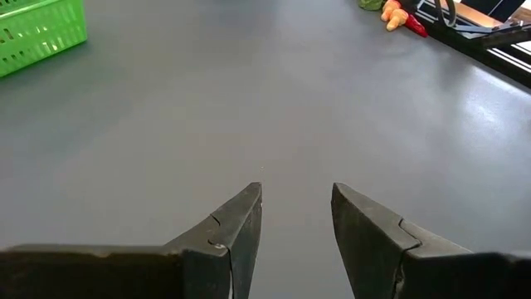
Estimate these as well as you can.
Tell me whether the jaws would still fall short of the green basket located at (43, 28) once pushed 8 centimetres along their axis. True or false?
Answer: True.
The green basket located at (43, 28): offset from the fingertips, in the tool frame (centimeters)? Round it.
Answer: The gripper should go 22 centimetres left, 8 centimetres up and 18 centimetres forward.
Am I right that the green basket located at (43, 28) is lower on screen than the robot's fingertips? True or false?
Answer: False.
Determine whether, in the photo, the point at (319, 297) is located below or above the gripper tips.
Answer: In the photo, the point at (319, 297) is below the gripper tips.
